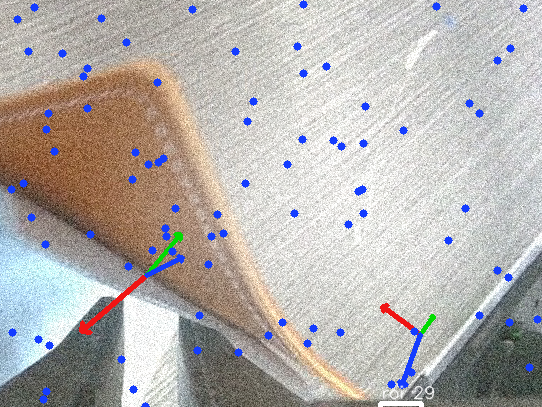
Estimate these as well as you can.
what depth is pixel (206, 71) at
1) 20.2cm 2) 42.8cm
1)
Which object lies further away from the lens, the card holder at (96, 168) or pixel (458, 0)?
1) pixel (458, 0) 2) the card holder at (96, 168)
1)
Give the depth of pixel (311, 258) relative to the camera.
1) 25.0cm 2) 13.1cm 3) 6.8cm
1)
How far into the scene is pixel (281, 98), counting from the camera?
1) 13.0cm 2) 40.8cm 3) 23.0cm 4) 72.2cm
3)
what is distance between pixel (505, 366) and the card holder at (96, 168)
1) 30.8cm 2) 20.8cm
1)
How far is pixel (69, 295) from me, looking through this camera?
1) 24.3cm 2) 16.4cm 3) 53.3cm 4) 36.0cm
2)
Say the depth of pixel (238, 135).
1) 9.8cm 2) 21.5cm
2)
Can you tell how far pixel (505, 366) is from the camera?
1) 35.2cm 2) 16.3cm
1)
